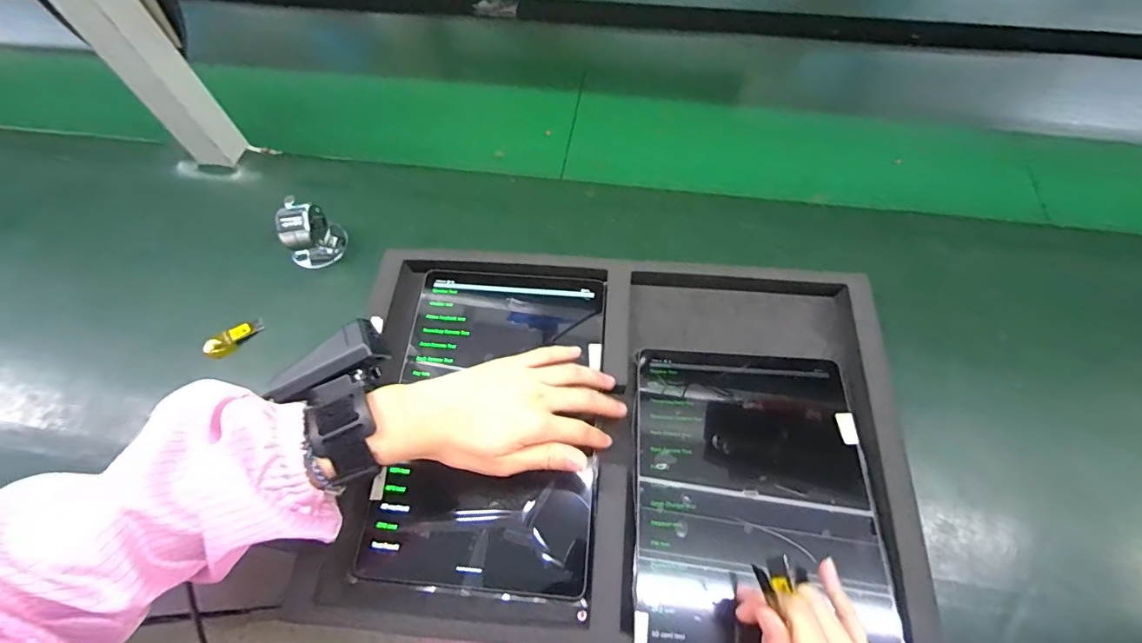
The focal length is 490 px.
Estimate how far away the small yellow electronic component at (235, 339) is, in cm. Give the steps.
Opposite edges: (203, 353), (263, 324)
Actual span ≈ 6.2 cm
Apparent span = √((263 - 203)² + (353 - 324)²) = 67 px
Distance = focal length · actual span / apparent span = 490 · 6.2 / 67 = 45.3 cm
